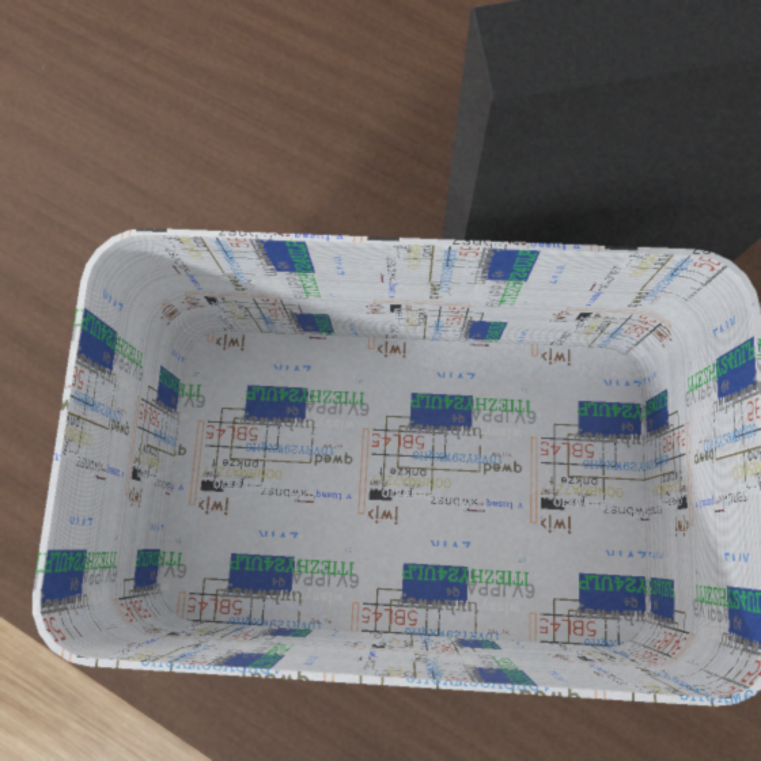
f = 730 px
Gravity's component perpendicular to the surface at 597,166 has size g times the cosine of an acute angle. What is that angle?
90°
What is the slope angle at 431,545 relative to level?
0°
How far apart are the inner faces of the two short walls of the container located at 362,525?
250 mm
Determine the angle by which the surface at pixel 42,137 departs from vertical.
90°
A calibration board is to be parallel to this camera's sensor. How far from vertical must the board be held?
77°
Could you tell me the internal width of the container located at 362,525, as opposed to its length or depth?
155 mm
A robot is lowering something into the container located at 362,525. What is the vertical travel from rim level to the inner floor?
129 mm
